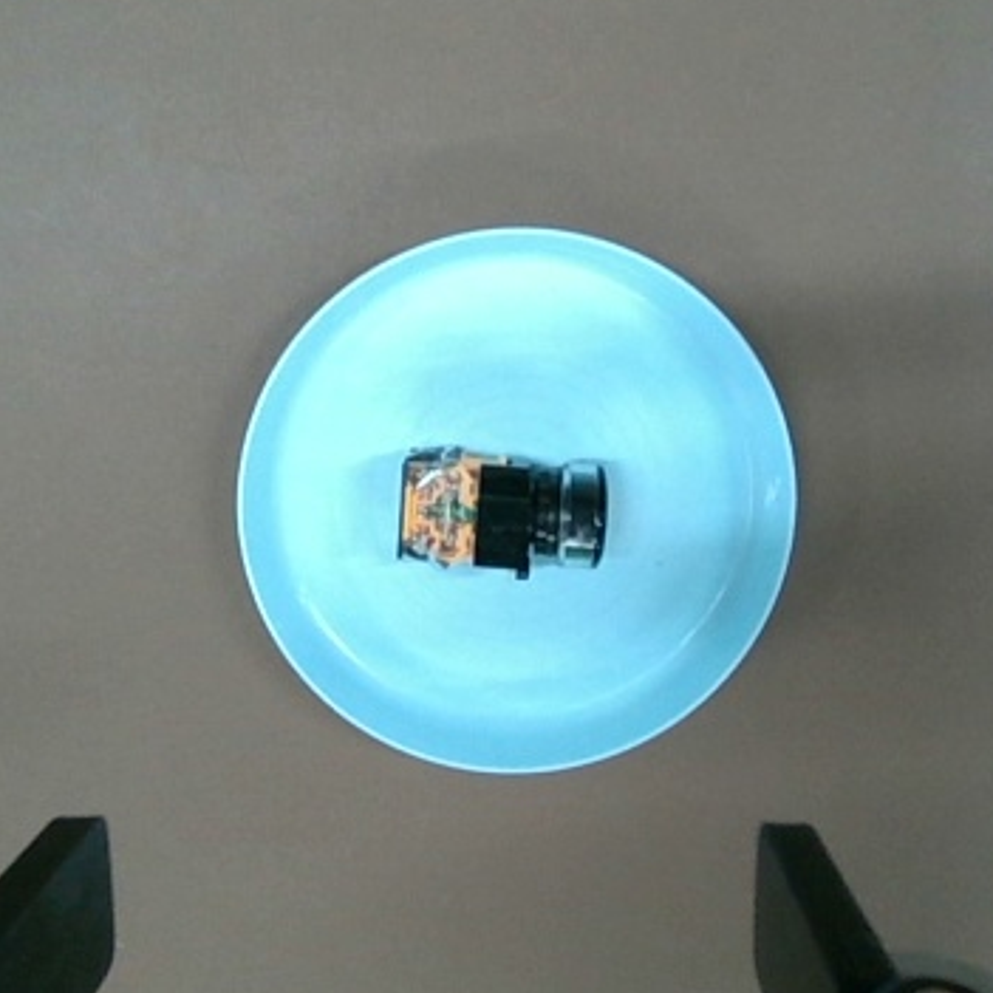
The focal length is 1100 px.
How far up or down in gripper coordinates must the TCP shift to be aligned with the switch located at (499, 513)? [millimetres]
It's 31 millimetres up.
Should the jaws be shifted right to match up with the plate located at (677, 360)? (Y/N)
Y
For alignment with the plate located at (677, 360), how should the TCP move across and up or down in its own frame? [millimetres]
Shift 69 millimetres right and 80 millimetres up.
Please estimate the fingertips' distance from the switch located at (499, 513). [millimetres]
It measures 192 millimetres.
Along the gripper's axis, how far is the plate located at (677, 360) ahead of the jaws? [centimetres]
21.3 centimetres or so.
